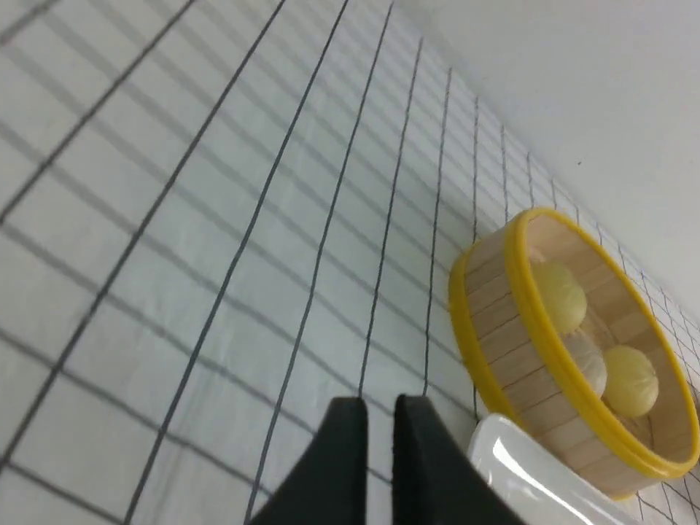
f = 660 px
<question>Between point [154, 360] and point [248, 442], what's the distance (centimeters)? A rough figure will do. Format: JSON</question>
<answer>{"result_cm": 6}</answer>
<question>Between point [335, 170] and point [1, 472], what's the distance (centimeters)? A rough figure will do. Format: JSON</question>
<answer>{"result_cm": 30}</answer>
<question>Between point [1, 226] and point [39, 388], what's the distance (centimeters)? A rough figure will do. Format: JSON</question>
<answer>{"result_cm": 7}</answer>
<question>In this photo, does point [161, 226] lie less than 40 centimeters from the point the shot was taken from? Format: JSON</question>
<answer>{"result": true}</answer>
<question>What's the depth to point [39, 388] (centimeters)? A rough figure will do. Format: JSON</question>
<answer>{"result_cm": 25}</answer>
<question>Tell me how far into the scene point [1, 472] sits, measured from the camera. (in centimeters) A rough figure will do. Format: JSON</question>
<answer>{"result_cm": 23}</answer>
